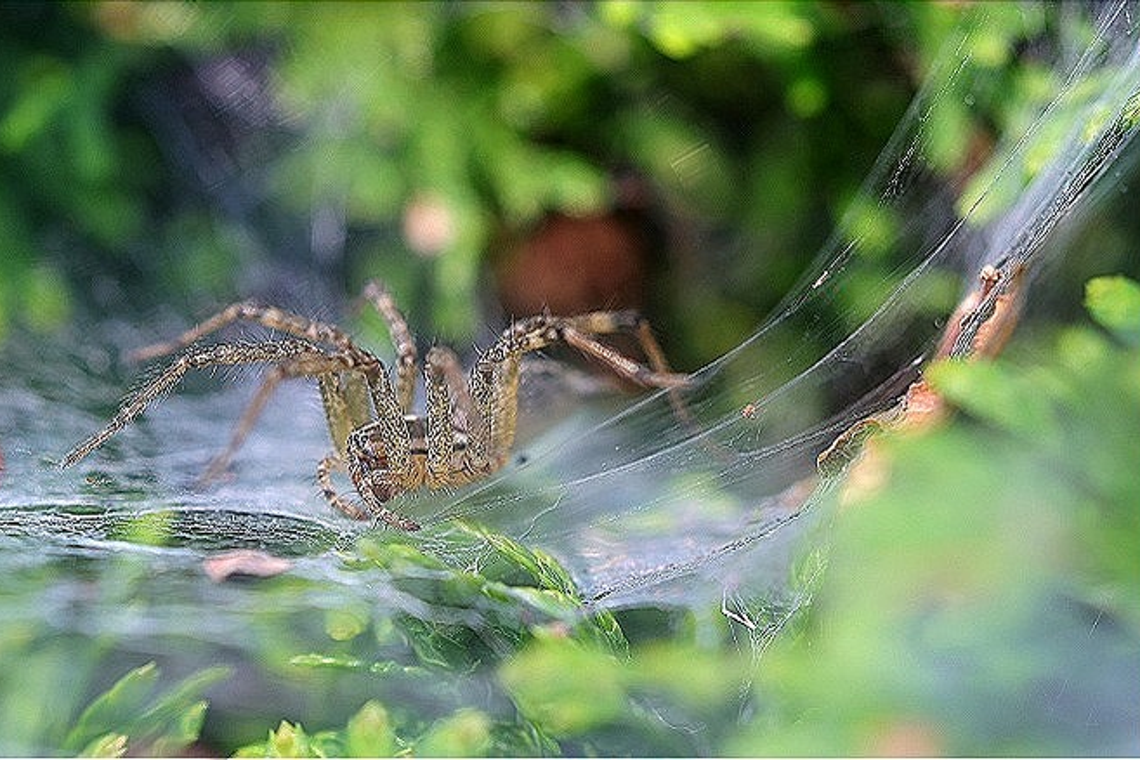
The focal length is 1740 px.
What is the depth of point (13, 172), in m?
0.125
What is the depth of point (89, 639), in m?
0.083
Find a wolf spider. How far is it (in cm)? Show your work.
Location: (379, 403)
Endpoints: (66, 455), (681, 382)
Apparent size = sqrt((681 - 66)^2 + (455 - 382)^2) = 619 px
Actual size: about 3.3 cm
Depth = focal length * actual size / apparent size = 1740 * 3.3 / 619 = 9.3 cm
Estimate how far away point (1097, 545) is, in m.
0.073
